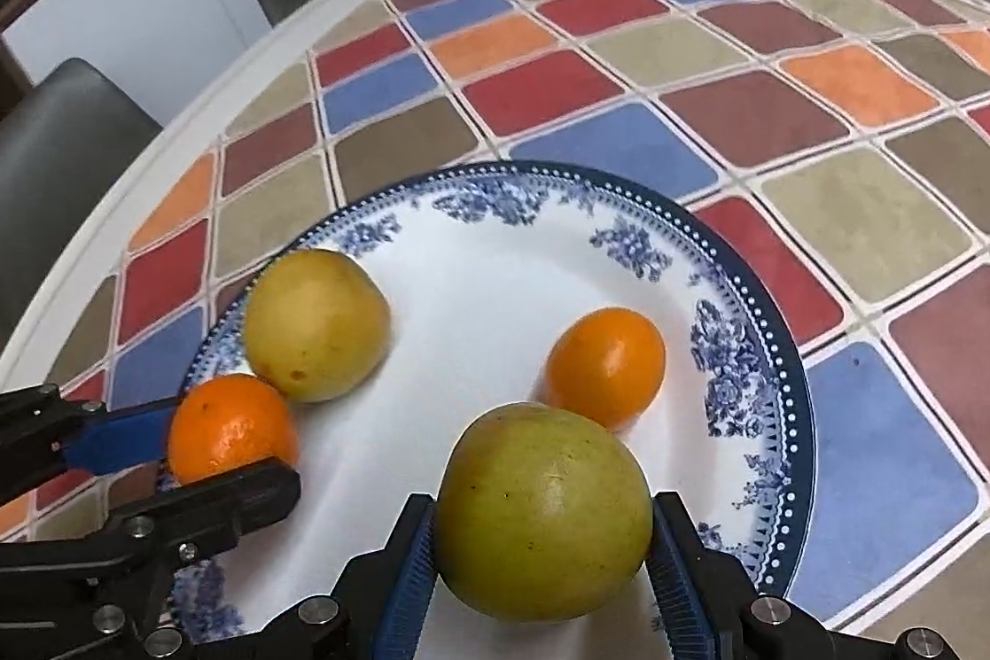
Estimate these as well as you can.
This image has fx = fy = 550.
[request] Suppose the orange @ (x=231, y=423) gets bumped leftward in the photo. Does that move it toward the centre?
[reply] No
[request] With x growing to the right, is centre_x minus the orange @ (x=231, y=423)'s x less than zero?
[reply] No
